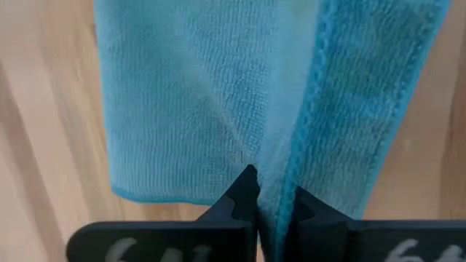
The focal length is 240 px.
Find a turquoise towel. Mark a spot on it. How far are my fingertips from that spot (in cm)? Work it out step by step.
Where the fingertips would meet: at (256, 174), depth: about 11.0 cm
Turquoise towel: at (182, 109), depth: about 12.6 cm
Forward = object depth - fingertip depth = 12.6 - 11.0 = 1.6 cm
Right of the fingertips: about -3.8 cm
Down from the fingertips: about -3.2 cm
Straight-line distance = sqrt(forward^2 + right^2 + down^2) = sqrt(1.6^2 + (-3.8)^2 + (-3.2)^2) = 5.2 cm
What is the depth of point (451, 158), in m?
0.092
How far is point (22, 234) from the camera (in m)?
0.235
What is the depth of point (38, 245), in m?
0.231
